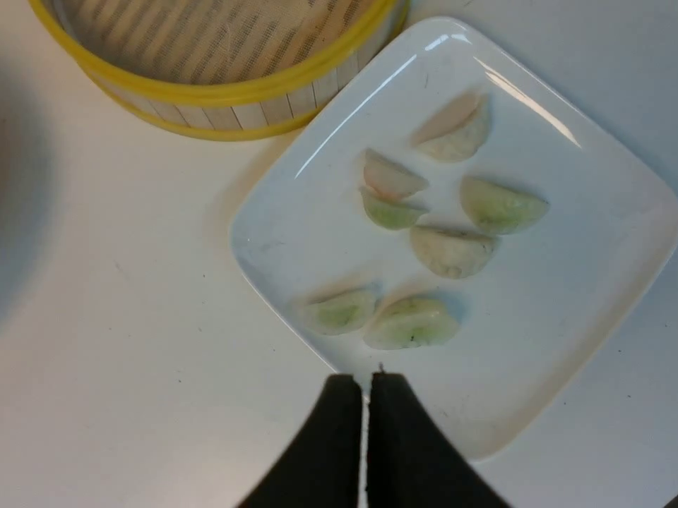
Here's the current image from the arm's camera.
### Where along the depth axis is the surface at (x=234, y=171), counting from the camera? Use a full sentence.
From where the picture was taken, the surface at (x=234, y=171) is about 17.7 inches away.

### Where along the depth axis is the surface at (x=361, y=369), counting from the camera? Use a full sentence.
From where the picture was taken, the surface at (x=361, y=369) is about 16.2 inches away.

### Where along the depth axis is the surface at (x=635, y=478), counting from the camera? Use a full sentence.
From where the picture was taken, the surface at (x=635, y=478) is about 15.8 inches away.

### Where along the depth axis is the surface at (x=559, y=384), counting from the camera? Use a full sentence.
From where the picture was taken, the surface at (x=559, y=384) is about 16.0 inches away.

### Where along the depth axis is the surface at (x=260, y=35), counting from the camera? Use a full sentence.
From where the picture was taken, the surface at (x=260, y=35) is about 17.2 inches away.

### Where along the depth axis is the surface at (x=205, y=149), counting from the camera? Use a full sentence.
From where the picture was taken, the surface at (x=205, y=149) is about 17.9 inches away.

